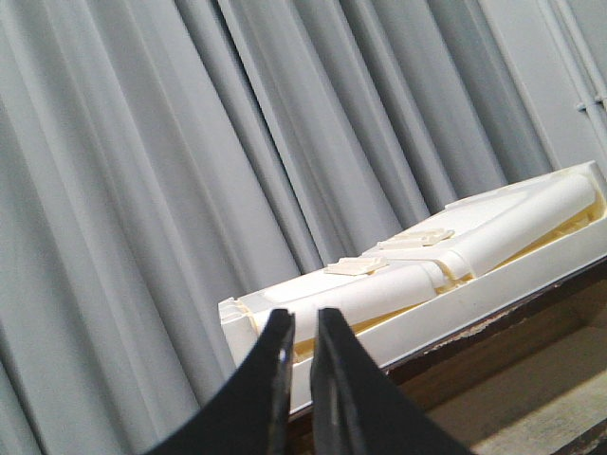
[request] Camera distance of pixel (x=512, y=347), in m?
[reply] ~0.444 m.
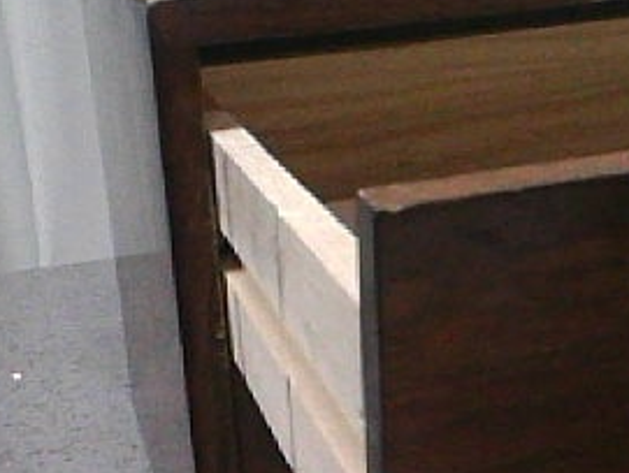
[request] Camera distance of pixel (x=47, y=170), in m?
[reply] ~0.816 m.
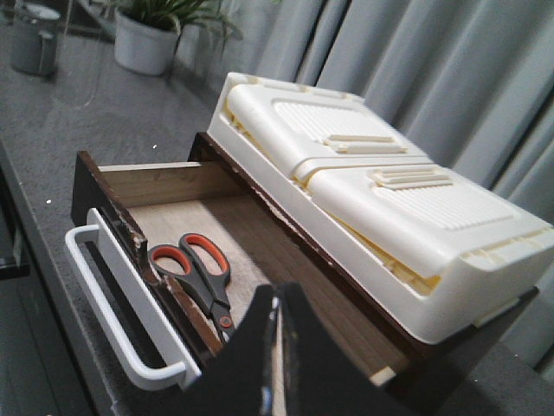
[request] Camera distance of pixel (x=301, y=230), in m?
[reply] ~0.384 m.
